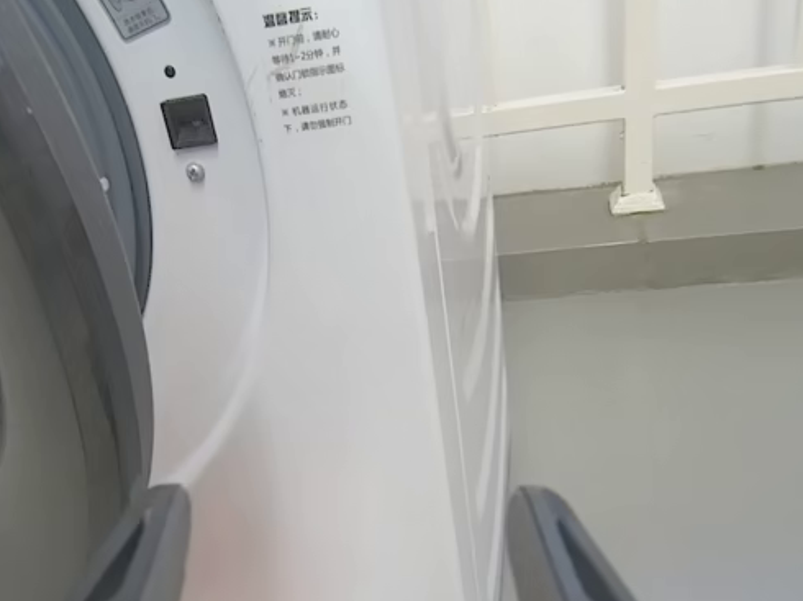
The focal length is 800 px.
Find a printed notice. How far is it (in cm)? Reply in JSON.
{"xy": [303, 41], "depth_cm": 30.1}
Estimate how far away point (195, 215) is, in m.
0.368
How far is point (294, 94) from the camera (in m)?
0.311
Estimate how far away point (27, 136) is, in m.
0.218
